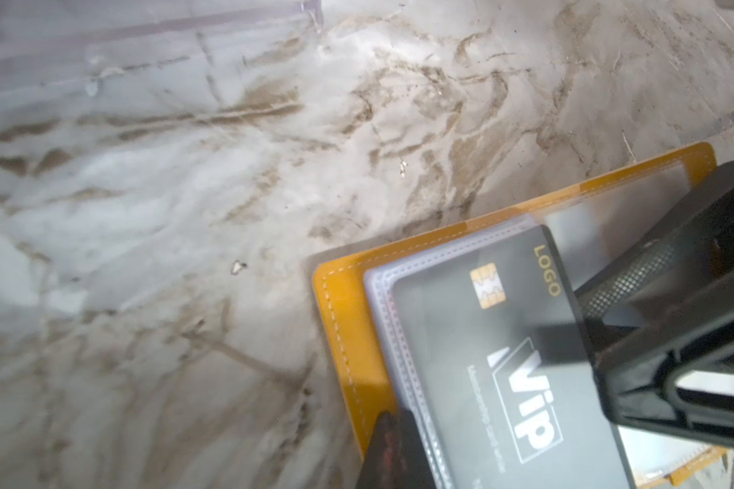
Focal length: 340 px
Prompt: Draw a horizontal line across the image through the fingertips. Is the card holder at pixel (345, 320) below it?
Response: No

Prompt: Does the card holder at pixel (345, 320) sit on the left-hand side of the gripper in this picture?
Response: Yes

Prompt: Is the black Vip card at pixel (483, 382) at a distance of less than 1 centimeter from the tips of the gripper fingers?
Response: No

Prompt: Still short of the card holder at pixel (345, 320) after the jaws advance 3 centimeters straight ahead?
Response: No

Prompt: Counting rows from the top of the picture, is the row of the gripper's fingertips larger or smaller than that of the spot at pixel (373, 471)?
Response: Smaller

